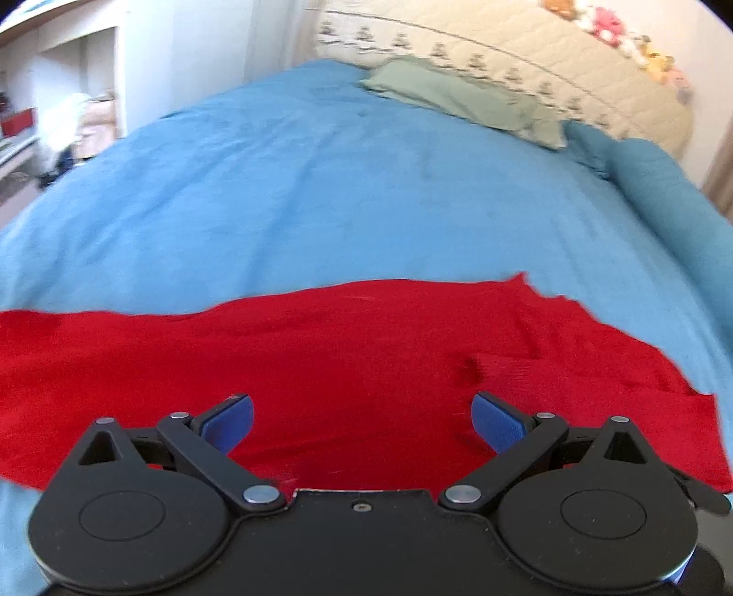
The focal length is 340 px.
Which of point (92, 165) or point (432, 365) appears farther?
point (92, 165)

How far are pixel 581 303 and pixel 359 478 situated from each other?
1.023ft

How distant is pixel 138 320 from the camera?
0.632 ft

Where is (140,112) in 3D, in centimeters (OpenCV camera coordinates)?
(-48.8, -44.2, 52.7)

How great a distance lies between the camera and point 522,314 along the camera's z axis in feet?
0.936

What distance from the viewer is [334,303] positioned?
0.815ft

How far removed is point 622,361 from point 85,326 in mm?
471

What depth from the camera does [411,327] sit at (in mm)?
247

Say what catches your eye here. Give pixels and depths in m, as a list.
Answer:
- cream quilted headboard (527,55): 0.981 m
- grey-green pillow (463,99): 0.845 m
- red knit garment (348,367): 0.213 m
- blue cover (367,193): 0.377 m

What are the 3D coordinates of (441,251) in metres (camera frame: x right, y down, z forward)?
(0.078, -0.063, 0.331)

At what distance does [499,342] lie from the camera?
257 millimetres

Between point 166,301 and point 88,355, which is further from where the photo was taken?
point 166,301

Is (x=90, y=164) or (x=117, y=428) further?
(x=90, y=164)

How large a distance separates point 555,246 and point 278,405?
1.347ft

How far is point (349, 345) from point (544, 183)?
0.606m

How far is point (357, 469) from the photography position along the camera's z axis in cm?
16.8

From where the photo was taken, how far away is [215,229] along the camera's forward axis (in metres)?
0.278

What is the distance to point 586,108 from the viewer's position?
3.425ft
